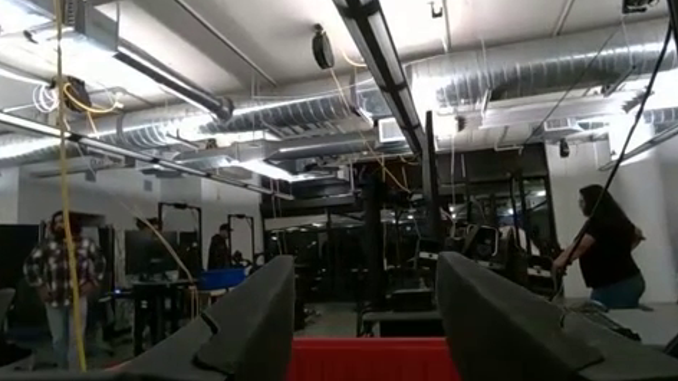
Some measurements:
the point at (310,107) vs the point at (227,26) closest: point at (227,26)
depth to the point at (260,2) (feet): 11.2
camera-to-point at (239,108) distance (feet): 15.4
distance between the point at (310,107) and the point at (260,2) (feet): 4.6
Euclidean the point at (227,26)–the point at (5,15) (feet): 4.9
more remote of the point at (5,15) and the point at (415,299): point at (5,15)
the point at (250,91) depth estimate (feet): 15.5
